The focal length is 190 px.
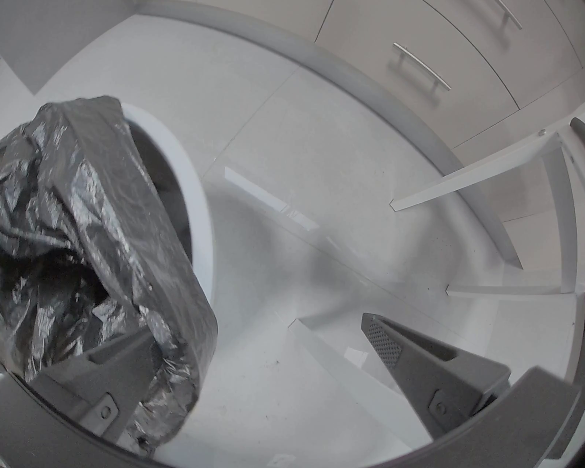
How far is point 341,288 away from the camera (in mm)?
388

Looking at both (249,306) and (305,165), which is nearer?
(249,306)

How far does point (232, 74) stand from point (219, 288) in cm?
51.7

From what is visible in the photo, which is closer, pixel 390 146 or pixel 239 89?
pixel 239 89

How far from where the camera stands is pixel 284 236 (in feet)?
1.20

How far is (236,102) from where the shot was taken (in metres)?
0.37

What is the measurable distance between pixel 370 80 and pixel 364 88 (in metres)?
0.04

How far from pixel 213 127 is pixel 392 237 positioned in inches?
19.08

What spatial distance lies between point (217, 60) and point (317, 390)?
2.790 feet

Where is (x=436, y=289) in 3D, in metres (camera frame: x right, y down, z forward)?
(0.420, 0.163, 0.480)

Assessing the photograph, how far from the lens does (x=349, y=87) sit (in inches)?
18.35

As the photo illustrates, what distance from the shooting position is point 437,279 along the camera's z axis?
1.589ft

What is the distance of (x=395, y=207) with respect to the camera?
0.45m

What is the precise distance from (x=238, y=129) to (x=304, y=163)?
164 mm

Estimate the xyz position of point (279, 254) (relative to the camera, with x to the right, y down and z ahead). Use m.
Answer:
(-0.023, 0.039, 0.358)

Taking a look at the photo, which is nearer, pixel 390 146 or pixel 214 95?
pixel 214 95

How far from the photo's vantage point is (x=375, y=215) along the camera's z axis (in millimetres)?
440

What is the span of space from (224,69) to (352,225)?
0.51m

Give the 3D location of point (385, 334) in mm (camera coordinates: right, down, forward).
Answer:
(43, 46, 78)

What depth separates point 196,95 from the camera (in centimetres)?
34.4

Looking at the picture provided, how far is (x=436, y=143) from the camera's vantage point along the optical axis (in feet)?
1.54
